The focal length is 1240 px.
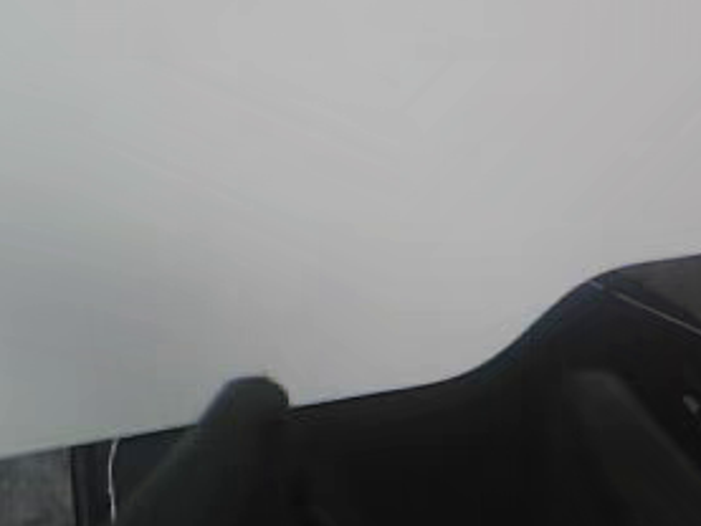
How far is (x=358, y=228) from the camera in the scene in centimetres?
35.2

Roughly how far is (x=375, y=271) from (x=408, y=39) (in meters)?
0.067

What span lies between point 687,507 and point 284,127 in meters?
0.260

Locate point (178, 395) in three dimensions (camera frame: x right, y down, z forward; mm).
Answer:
(-46, 35, 343)

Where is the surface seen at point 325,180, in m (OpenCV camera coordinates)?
(-0.007, -0.023, 0.348)

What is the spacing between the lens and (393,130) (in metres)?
0.352

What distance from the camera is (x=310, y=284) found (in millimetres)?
350

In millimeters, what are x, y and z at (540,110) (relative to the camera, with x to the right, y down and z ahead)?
(56, -45, 363)

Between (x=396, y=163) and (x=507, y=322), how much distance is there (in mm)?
58

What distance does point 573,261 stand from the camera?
1.214 feet

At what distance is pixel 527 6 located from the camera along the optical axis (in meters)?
0.359

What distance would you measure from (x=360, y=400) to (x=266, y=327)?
0.045 meters

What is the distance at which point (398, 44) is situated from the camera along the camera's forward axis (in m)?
0.351

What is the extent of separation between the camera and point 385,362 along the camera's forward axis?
14.08 inches

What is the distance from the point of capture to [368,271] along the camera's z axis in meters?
0.354

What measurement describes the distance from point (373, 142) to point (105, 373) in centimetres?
9.6

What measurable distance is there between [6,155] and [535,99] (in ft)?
0.490

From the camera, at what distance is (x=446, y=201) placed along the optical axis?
358 mm
